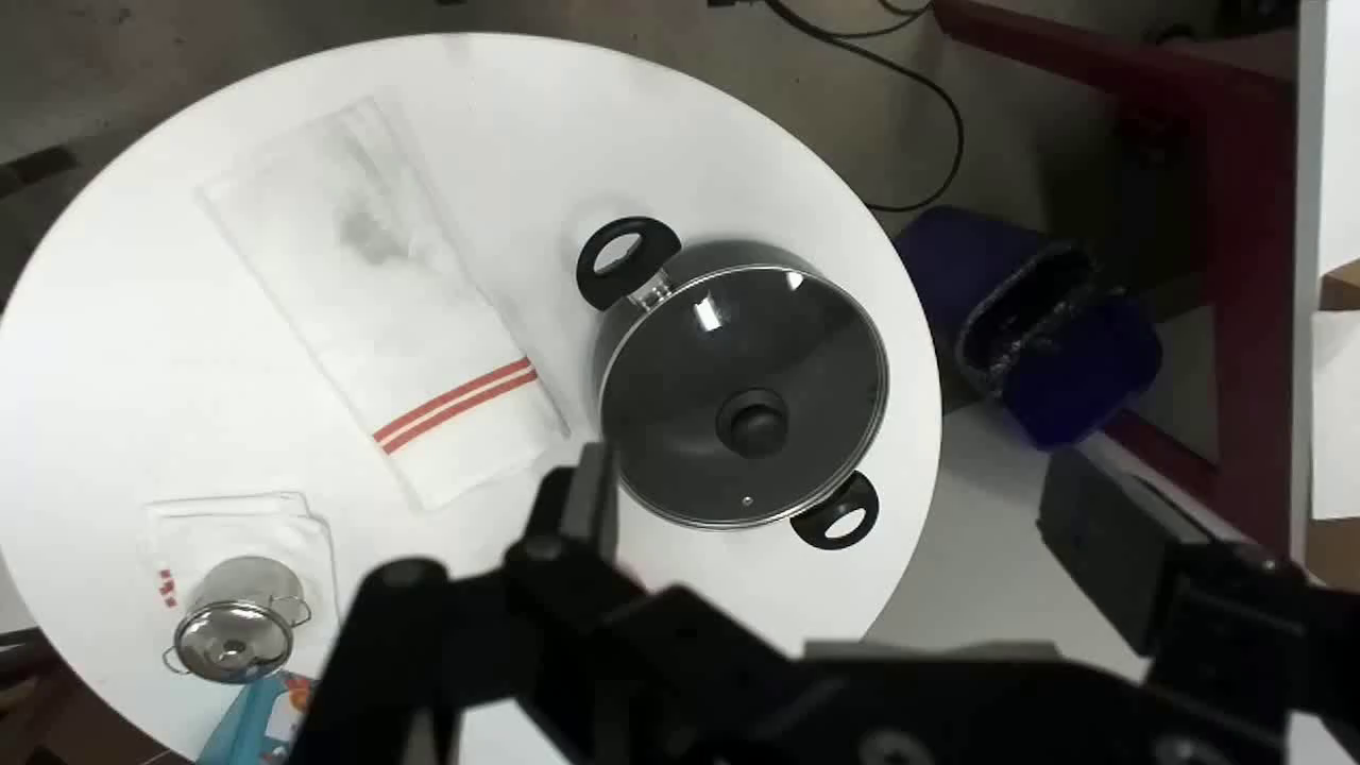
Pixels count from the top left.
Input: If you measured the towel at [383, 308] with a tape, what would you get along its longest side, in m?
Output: around 0.329 m
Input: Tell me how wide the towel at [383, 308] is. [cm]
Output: 14.8 cm, roughly.
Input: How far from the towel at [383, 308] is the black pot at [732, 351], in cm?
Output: My estimate is 29.2 cm.
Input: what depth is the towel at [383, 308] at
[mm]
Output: The depth is 646 mm.
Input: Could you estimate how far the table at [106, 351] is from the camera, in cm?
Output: Looks like 62.5 cm.
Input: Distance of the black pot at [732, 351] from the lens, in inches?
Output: About 23.8 in from the camera.
